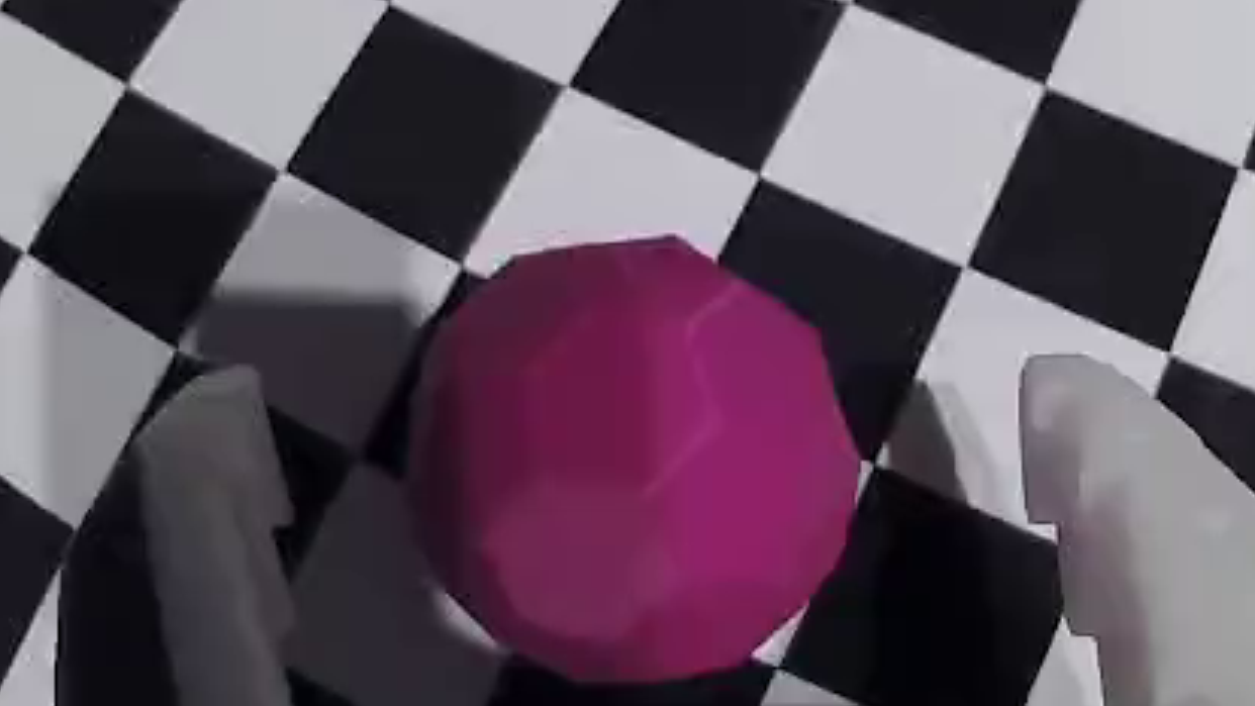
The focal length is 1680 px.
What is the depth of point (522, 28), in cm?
15.7
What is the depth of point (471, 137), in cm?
15.1
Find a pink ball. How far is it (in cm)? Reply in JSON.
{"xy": [629, 449], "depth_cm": 10.7}
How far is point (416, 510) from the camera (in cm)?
11.5
